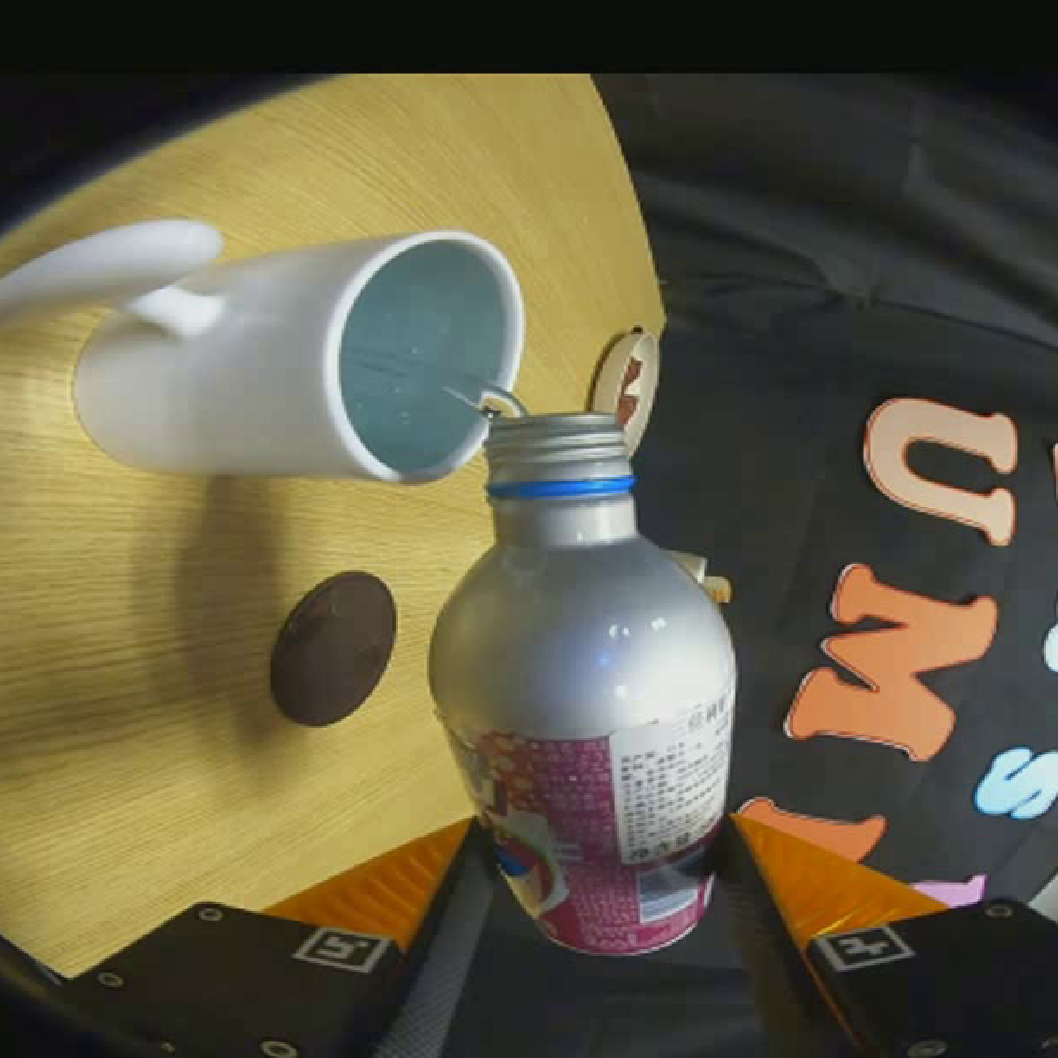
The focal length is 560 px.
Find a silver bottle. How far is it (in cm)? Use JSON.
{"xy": [586, 673], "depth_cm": 9.8}
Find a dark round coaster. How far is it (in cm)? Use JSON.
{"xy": [331, 650], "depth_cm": 26.9}
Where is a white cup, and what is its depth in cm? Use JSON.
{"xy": [284, 360], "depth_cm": 8.6}
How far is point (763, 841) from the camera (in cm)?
12.5
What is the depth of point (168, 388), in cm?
9.1
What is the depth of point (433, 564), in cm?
36.0
